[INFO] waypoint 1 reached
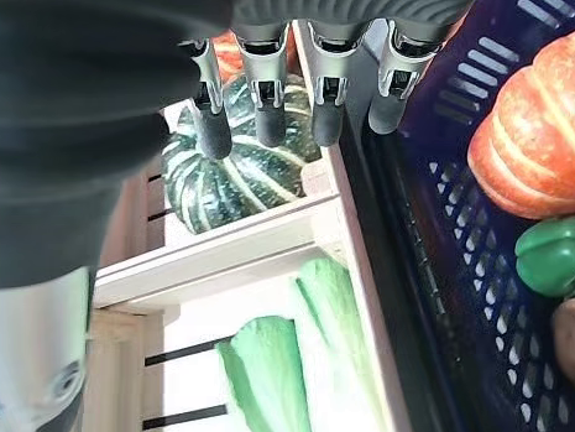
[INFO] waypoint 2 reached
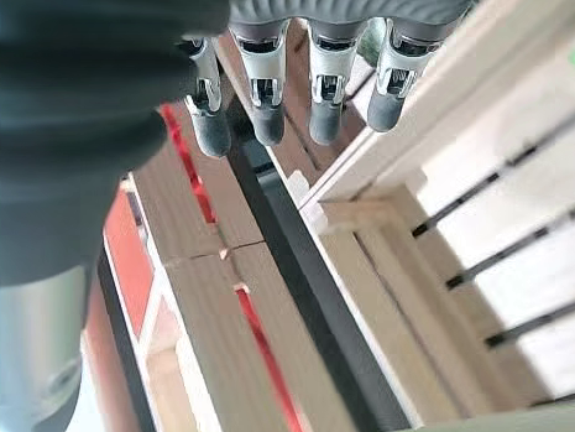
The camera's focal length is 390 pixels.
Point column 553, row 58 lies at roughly thirty-two centimetres from the camera.
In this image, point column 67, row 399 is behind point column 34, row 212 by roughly three centimetres.
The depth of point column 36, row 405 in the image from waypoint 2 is eight centimetres.
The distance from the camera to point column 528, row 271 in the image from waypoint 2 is thirty-six centimetres.
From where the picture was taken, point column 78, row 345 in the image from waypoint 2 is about nine centimetres away.
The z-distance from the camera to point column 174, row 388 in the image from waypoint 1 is forty-three centimetres.
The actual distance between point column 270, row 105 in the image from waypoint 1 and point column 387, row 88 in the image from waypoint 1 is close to five centimetres.
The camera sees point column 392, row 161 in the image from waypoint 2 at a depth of thirty-nine centimetres.
